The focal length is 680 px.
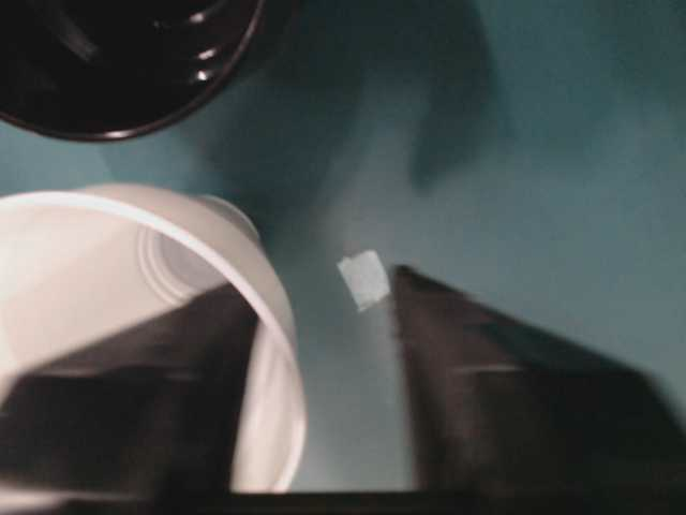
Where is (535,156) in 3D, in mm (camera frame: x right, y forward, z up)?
(49, 182, 36)

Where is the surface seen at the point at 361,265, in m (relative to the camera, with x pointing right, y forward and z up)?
(0.001, 0.199, 0.007)

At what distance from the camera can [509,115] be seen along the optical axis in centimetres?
17.9

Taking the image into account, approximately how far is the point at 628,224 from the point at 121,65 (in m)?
0.141

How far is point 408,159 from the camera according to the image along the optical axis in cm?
18.5

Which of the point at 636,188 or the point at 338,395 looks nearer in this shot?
the point at 636,188

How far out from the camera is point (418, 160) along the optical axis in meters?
0.185

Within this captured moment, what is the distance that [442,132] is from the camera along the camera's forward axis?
18.2 cm

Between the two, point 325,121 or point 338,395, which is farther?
point 338,395

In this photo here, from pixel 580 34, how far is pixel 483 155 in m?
0.038

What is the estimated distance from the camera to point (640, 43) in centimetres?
16.9

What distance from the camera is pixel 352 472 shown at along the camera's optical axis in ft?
0.755

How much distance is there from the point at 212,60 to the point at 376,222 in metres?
0.062

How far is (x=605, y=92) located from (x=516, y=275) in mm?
56

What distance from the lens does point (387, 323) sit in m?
0.206

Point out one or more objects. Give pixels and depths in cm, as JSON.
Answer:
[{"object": "small pale square", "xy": [363, 279], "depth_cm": 20.1}]

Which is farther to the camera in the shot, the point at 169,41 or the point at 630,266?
the point at 630,266

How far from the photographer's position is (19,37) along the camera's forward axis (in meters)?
0.138
